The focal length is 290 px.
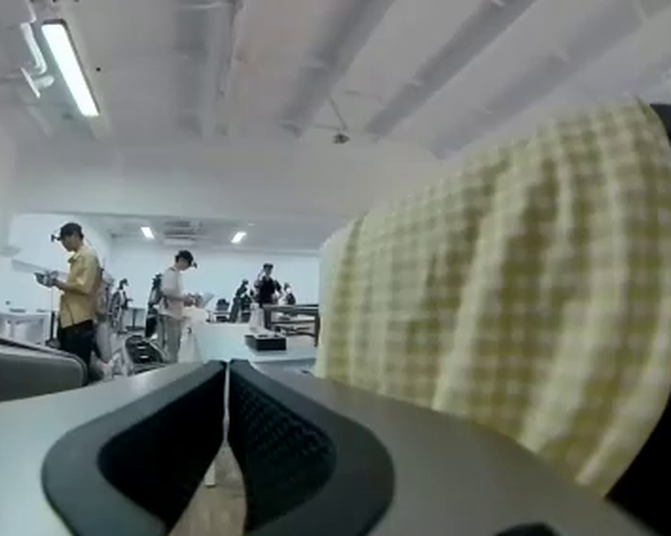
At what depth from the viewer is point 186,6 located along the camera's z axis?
5.220 feet

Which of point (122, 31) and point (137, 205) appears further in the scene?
point (137, 205)

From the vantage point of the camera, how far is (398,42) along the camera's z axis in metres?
2.69

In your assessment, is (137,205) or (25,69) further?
(137,205)

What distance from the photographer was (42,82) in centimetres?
122.9

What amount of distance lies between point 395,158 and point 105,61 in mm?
4412

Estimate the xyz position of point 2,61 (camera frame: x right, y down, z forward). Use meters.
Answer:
(-2.673, -1.730, 0.918)

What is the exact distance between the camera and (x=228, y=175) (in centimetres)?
371.0

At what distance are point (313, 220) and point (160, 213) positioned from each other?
7.372 feet

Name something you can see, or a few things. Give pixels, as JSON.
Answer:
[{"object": "garment", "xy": [518, 292]}]

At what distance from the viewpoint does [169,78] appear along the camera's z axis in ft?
7.68

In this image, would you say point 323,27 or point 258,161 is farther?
point 258,161

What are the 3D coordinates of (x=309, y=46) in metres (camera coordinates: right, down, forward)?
(-0.117, -2.306, 2.524)

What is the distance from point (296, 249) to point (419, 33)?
151.52 inches

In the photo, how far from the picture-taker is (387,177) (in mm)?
4694

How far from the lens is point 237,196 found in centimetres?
379.4

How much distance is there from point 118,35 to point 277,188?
9.310ft

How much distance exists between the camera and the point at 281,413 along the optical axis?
7.9cm
